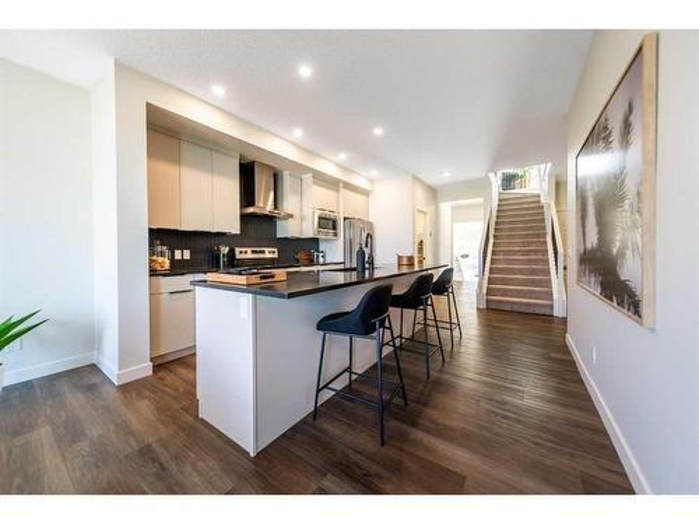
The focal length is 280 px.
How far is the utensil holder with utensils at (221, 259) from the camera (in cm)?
362.5
